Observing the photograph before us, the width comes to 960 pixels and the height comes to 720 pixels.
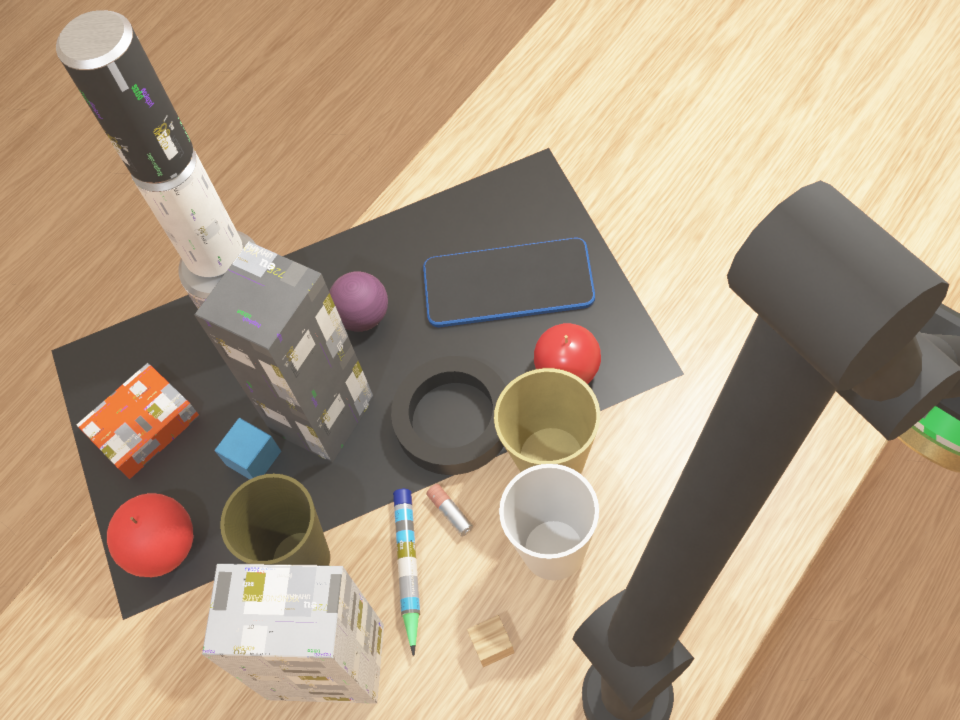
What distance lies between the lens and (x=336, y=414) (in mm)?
951

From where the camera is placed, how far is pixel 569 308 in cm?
103.1

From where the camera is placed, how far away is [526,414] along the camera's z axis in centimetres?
94.8

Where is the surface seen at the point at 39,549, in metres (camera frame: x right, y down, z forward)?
(-0.752, 0.324, 1.860)

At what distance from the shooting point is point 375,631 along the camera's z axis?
876mm

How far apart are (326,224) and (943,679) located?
4.367 ft

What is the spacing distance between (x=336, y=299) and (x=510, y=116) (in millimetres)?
298

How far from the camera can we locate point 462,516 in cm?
93.7

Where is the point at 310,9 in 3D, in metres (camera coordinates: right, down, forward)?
(-0.373, -0.770, 2.394)

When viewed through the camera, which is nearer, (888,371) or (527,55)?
(888,371)

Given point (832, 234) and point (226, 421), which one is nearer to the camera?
point (832, 234)

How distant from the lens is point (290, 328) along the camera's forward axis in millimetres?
812

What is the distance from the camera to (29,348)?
2053 millimetres

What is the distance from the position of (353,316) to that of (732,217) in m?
0.382

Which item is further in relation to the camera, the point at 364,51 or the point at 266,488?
the point at 364,51

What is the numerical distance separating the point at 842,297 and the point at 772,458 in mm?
110

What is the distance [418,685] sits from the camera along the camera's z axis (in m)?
0.887
